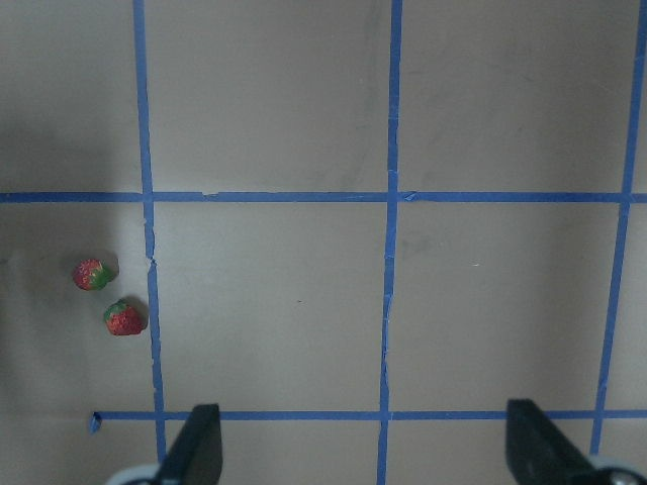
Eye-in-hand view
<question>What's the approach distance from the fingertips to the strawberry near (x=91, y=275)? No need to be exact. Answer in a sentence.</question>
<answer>Projected onto the approach axis, the distance from the fingertips to the strawberry near (x=91, y=275) comes to 29 cm.</answer>
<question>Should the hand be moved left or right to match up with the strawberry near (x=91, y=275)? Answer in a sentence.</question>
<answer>In the photo, the strawberry near (x=91, y=275) is found to the left of the gripper.</answer>
